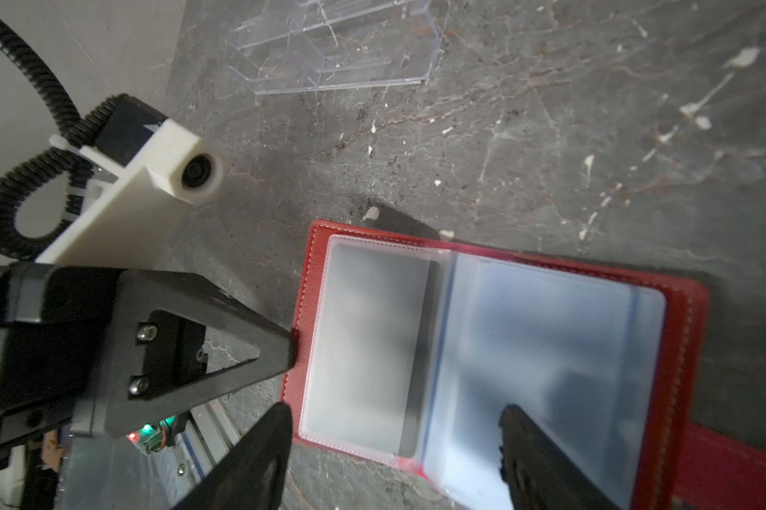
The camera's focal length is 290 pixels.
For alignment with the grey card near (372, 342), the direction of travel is left.
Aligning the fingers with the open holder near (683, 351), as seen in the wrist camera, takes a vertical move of 21 mm up.
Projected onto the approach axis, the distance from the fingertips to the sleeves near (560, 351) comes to 16 mm.
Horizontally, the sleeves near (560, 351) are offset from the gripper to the right.
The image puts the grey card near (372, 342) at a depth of 138 mm.
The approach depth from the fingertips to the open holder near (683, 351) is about 5 mm.
